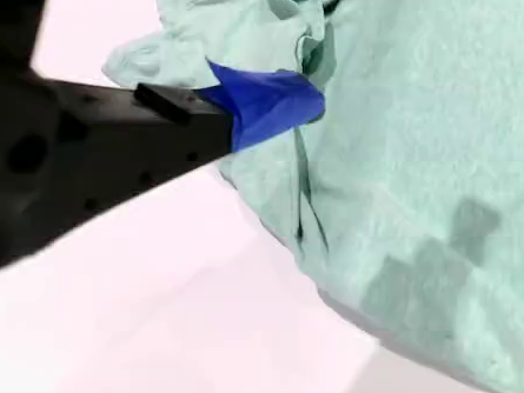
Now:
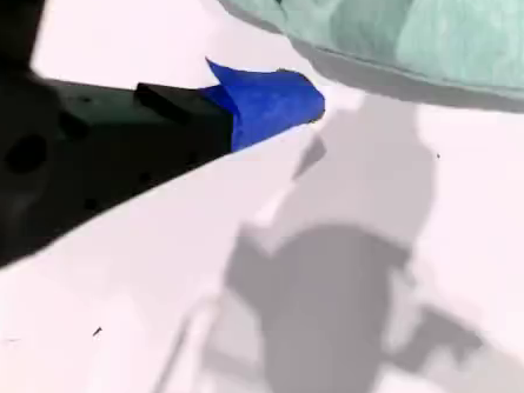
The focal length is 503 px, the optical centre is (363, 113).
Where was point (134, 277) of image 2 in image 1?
[200, 363]
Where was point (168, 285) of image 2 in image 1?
[234, 372]
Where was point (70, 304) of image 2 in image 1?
[131, 390]
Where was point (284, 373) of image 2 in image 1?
out of view
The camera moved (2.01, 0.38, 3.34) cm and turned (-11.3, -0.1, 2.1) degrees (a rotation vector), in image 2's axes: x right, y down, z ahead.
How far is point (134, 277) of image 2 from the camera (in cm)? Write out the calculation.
In image 1: (200, 363)
Lens distortion: too large to triangulate
Depth ≈ 17.2 cm
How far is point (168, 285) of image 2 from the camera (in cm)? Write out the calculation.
In image 1: (234, 372)
Lens distortion: too large to triangulate
Depth ≈ 16.3 cm
